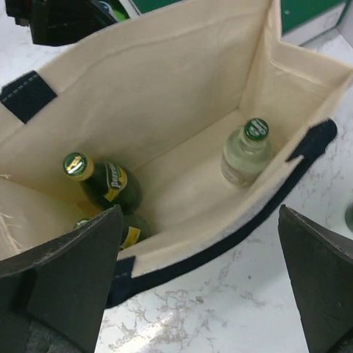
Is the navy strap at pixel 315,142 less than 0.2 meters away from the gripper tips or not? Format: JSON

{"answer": true}

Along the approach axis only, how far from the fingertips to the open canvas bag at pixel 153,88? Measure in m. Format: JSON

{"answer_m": 0.208}

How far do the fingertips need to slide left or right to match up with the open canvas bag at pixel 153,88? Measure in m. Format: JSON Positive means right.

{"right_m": -0.053}

